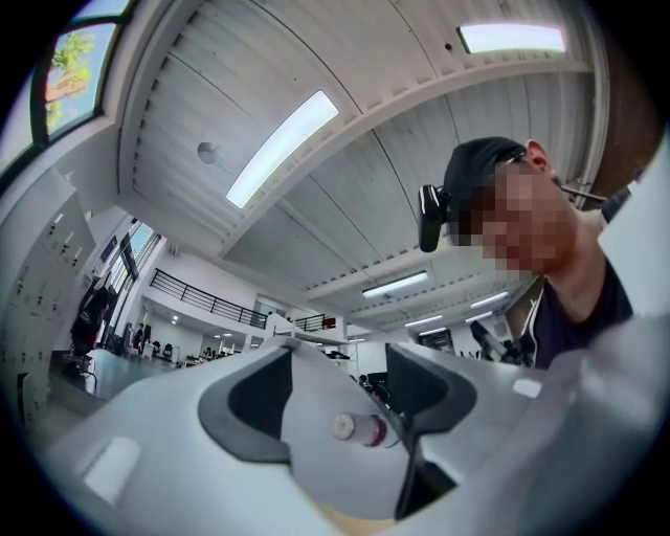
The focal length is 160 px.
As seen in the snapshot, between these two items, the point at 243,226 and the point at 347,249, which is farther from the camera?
the point at 347,249

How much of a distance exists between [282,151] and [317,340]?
3027 millimetres

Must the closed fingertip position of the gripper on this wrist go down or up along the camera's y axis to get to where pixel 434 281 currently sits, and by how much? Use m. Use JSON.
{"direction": "down", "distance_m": 0.229}

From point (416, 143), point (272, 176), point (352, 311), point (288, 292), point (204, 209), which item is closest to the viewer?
point (416, 143)

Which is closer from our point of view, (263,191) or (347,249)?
(263,191)

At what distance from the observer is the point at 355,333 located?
5381mm

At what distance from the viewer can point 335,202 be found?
1.651m

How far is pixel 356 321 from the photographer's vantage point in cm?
463.9

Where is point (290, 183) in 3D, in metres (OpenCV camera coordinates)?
(-0.442, -0.770, 1.305)

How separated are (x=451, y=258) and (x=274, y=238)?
2916mm

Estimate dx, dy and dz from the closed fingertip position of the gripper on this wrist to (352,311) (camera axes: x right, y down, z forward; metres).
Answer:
(0.376, 1.211, 4.396)

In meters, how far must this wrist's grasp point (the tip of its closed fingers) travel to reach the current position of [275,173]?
1.697

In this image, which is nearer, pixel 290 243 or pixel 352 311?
pixel 290 243

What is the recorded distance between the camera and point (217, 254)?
6.724ft

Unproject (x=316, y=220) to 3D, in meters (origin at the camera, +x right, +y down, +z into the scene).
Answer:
(-0.270, -0.577, 1.847)

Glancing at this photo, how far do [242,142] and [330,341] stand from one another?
3.394 m

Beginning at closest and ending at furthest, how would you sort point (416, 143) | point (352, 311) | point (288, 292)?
point (416, 143), point (288, 292), point (352, 311)

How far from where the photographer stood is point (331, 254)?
241.7 centimetres

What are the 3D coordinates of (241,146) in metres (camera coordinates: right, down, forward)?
(-0.882, -1.105, 1.080)

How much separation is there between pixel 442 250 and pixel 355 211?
1.417 meters

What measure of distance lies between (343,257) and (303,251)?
622mm

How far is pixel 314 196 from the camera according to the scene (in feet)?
5.184

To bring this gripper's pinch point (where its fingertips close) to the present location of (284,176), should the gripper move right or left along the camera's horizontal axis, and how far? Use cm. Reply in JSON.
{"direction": "left", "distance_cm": 51.5}

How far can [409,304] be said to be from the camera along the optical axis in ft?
12.383

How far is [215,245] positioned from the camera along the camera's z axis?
202.3 cm

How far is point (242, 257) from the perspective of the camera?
2383 mm

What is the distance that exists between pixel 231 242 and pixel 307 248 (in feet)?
3.468
